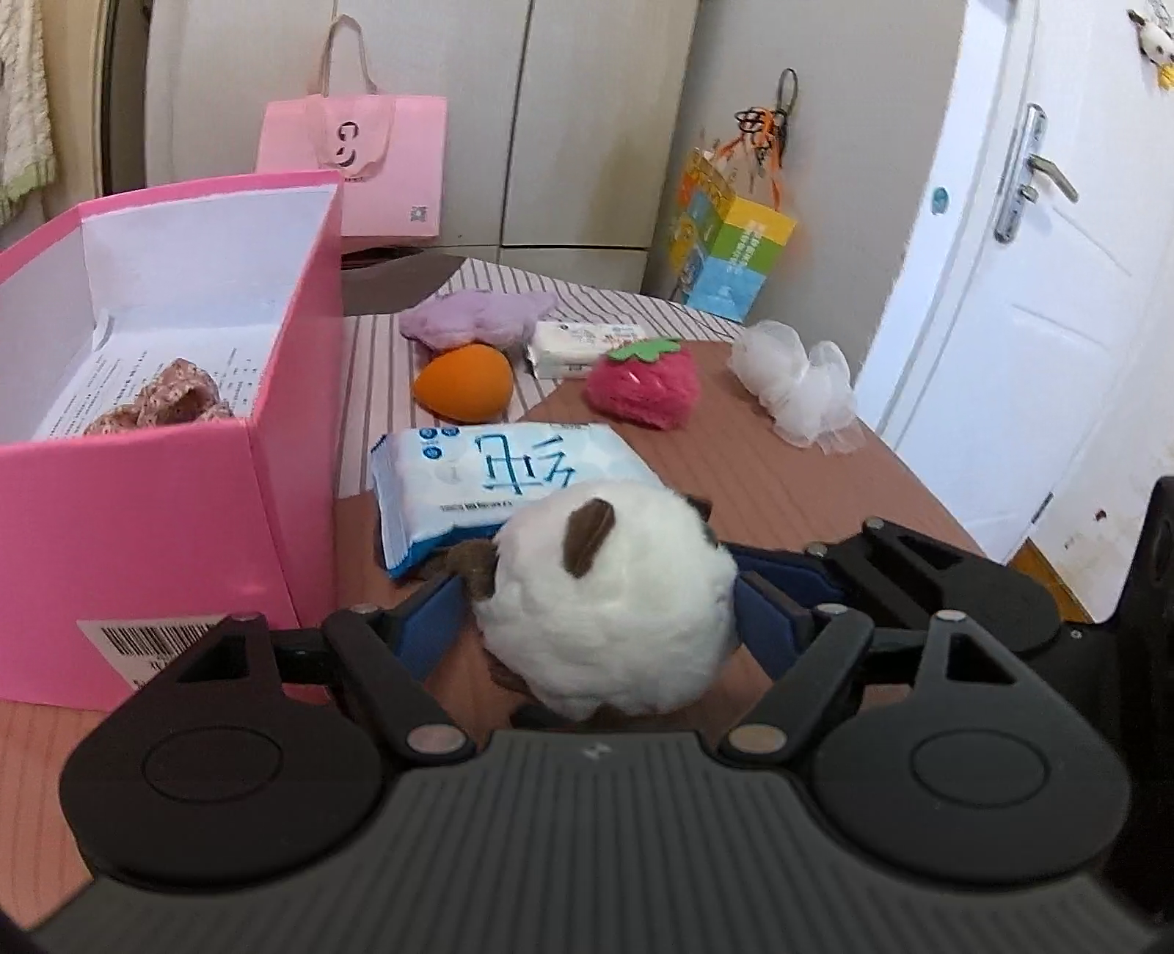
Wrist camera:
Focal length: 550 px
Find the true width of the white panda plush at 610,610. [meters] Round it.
About 0.07 meters

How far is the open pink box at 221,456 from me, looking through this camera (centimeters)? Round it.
About 8 centimeters

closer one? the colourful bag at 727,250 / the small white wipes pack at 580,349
The small white wipes pack

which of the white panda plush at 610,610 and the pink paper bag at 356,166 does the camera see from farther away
The pink paper bag

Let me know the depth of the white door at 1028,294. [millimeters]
About 647 millimeters

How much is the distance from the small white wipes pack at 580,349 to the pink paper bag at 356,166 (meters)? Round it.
About 0.66 meters

